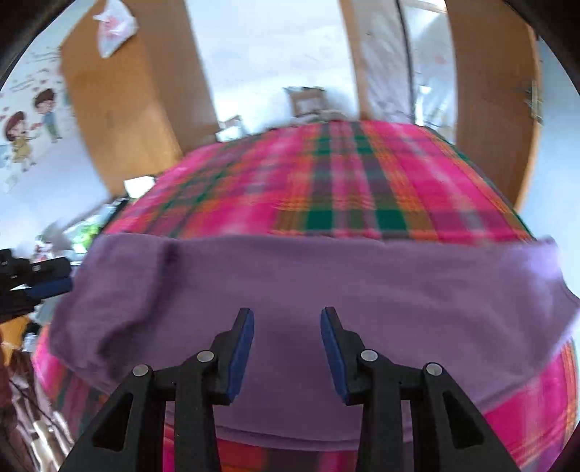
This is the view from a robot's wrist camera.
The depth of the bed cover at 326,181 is 11in.
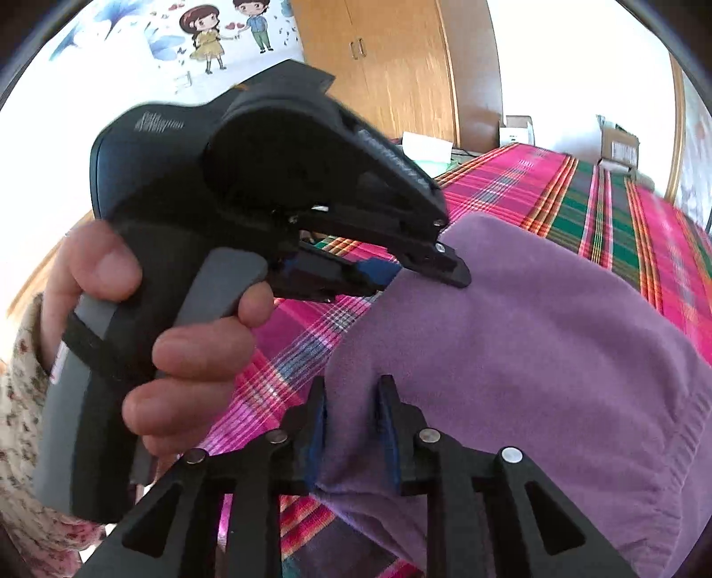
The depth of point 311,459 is 3in.
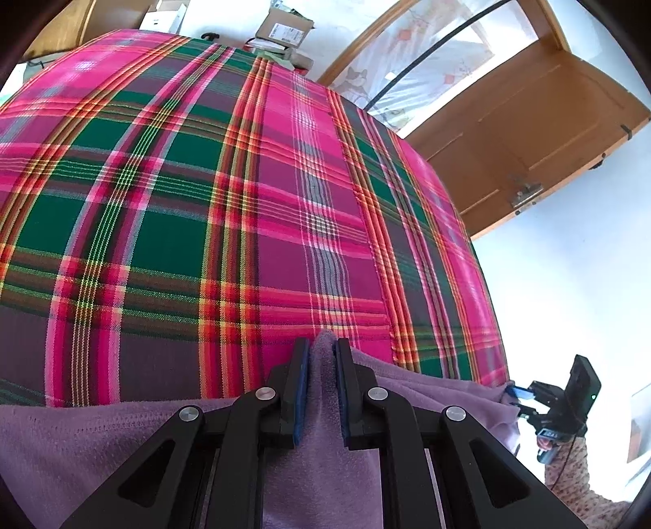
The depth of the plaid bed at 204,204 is 5in.
